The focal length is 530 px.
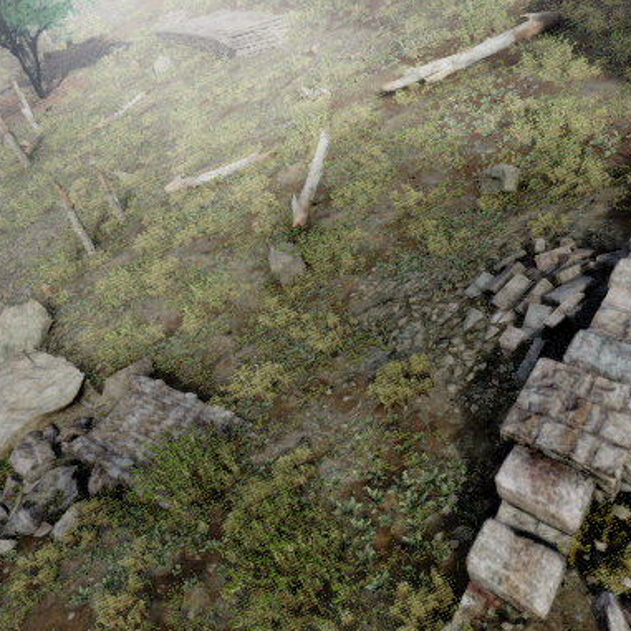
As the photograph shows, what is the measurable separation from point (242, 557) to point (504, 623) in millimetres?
3376

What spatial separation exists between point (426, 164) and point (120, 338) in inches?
353

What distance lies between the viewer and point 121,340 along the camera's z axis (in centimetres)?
1274

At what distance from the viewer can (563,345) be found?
26.1 ft

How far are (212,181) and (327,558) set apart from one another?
44.6 ft

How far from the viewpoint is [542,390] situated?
6544mm

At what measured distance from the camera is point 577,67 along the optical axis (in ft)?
47.4

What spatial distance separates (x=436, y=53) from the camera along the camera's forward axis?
17414 mm

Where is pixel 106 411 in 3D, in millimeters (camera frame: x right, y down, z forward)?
(-4550, 2110, 11441)

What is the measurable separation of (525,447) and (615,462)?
0.90 m

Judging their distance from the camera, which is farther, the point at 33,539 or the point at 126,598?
the point at 33,539

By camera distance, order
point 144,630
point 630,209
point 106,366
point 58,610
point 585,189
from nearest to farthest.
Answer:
point 144,630, point 58,610, point 630,209, point 585,189, point 106,366

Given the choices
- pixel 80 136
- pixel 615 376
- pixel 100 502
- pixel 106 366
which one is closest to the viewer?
pixel 615 376

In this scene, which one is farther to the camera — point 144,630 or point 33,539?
point 33,539

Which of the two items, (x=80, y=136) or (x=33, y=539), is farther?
(x=80, y=136)

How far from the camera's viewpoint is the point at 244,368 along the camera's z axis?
418 inches

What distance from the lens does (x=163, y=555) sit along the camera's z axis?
25.7 feet

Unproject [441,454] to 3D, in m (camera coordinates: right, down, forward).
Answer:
(1.80, 2.01, 7.57)

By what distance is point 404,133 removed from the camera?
1460 cm

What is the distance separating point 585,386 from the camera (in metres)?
6.43

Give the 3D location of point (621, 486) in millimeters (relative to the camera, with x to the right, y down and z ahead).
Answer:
(3489, 1953, 6026)

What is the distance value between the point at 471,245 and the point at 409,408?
4.56 m

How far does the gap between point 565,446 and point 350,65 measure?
17553 millimetres
